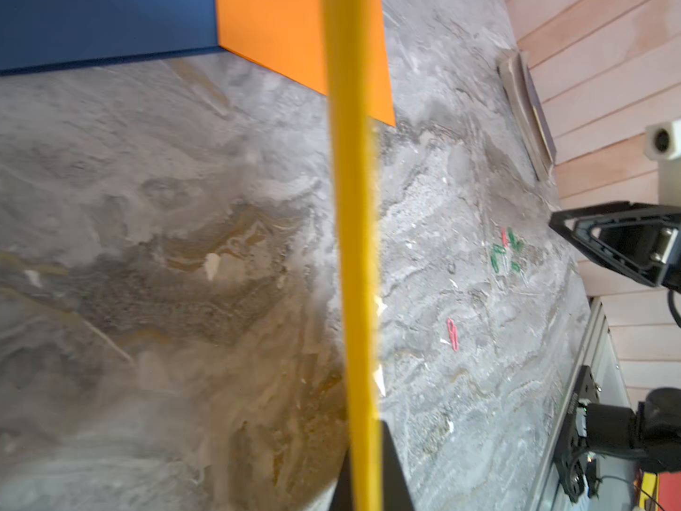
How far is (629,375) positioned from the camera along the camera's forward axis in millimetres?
617

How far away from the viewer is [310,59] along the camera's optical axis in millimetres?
226

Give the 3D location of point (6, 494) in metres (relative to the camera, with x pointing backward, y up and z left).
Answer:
(-0.115, -0.074, 0.110)

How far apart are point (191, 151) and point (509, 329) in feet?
1.137

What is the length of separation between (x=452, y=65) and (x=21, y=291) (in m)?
0.404

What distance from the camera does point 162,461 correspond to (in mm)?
141

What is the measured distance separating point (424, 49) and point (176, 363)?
0.345 meters

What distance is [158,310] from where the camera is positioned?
0.489ft

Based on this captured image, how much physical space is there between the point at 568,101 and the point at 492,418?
1.859 feet

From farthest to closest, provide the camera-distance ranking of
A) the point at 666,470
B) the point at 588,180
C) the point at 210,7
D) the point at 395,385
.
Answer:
the point at 588,180 → the point at 666,470 → the point at 395,385 → the point at 210,7

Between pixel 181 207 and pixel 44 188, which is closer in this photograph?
pixel 44 188

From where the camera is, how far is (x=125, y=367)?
139 millimetres

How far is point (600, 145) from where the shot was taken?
53.9 centimetres

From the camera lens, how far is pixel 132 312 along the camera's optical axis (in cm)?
14.4

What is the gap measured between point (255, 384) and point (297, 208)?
0.316 ft

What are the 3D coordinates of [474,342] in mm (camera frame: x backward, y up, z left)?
(-298, -80, -132)

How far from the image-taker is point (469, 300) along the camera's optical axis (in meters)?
0.304

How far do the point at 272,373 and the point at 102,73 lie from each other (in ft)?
0.503

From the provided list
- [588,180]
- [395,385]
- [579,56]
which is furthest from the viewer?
[588,180]

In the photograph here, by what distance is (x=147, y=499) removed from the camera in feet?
0.446

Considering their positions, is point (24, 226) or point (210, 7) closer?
point (24, 226)

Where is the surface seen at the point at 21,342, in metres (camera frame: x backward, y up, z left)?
(-0.123, -0.029, 0.112)

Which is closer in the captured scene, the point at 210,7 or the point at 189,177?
the point at 189,177
